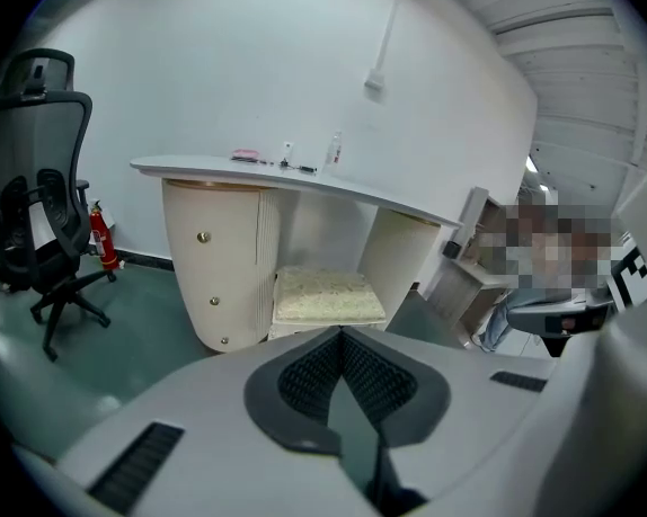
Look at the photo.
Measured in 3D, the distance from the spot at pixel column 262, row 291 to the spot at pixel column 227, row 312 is 13.5 centimeters.
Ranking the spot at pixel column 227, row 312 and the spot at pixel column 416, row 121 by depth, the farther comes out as the spot at pixel column 416, row 121.
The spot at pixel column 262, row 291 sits 57.4 centimeters from the camera.
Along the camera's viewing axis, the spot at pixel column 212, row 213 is 34.3 centimeters out.
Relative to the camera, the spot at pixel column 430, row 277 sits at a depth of 135.9 centimeters.
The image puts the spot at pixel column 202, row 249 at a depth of 37.8 centimeters.
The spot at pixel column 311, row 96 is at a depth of 59.5 centimeters.
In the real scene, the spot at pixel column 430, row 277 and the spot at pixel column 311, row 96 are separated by 158.2 centimeters, point to point.
